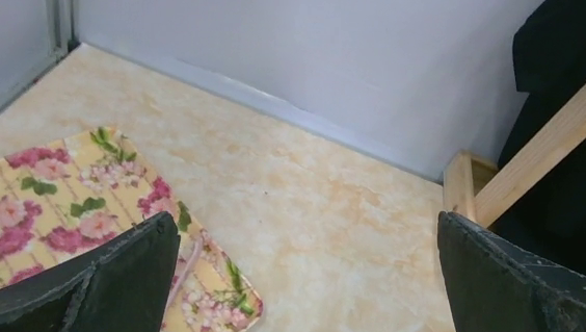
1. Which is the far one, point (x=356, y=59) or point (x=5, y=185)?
Point (x=356, y=59)
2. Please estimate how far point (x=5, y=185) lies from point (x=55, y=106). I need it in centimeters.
13.3cm
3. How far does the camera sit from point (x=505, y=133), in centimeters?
65.3cm
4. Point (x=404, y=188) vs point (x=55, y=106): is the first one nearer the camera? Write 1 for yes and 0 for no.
0
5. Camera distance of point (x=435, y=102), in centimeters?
64.0cm
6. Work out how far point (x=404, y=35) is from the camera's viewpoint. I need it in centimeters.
58.5cm
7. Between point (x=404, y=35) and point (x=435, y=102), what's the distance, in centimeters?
11.3cm
